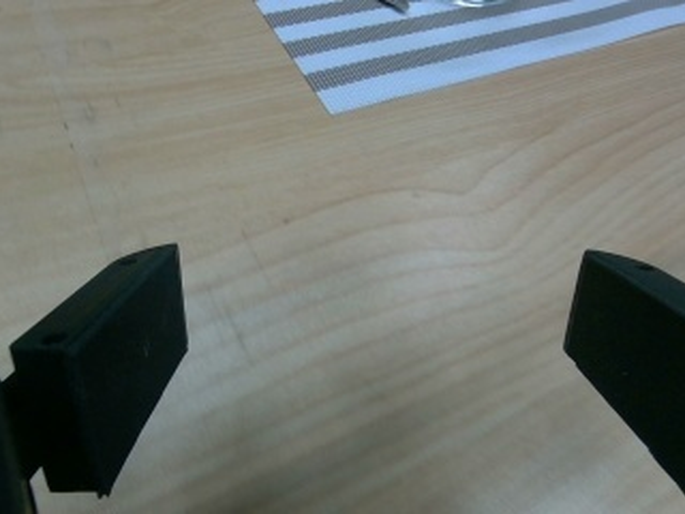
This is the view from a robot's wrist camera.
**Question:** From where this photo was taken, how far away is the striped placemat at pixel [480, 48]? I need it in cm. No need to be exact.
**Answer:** 22 cm

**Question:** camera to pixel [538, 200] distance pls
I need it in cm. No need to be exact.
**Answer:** 18 cm

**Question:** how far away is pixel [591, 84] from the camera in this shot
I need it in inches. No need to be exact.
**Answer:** 9 in

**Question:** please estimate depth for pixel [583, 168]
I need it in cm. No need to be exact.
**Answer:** 19 cm

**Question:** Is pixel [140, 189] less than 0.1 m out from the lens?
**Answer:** no

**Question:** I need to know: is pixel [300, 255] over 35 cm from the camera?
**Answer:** no

